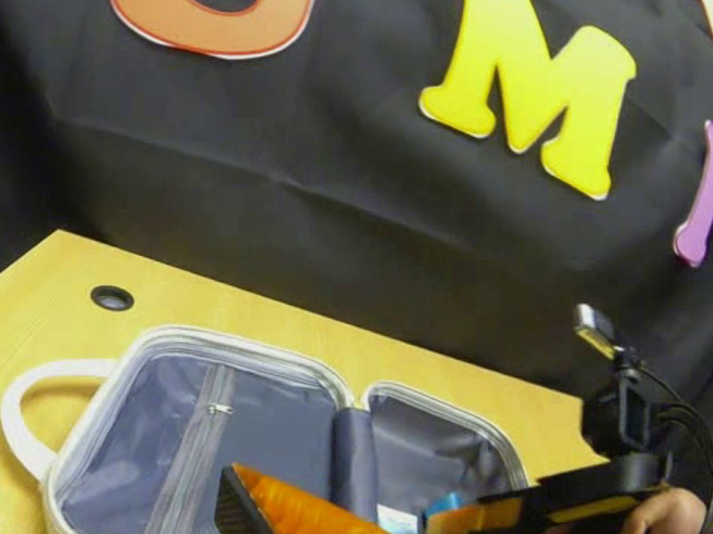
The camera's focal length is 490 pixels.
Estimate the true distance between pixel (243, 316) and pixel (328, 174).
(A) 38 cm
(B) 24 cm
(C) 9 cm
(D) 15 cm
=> (B) 24 cm
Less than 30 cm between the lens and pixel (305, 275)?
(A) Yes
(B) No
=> (B) No
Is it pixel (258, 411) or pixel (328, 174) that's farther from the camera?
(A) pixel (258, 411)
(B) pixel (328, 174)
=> (B) pixel (328, 174)
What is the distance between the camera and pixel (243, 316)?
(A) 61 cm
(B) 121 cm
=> (A) 61 cm
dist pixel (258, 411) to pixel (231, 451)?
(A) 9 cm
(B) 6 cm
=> (B) 6 cm
